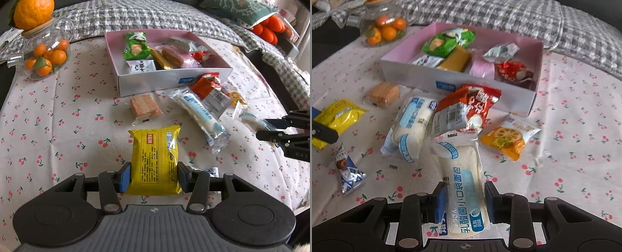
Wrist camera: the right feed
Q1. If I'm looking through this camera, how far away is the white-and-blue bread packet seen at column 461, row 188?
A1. Roughly 12.2 cm.

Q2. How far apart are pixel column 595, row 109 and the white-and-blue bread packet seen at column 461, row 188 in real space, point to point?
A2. Just about 29.4 cm.

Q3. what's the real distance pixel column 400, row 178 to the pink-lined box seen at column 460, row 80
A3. About 14.9 cm.

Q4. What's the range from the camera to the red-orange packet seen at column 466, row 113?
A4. I'd say 22.8 cm.

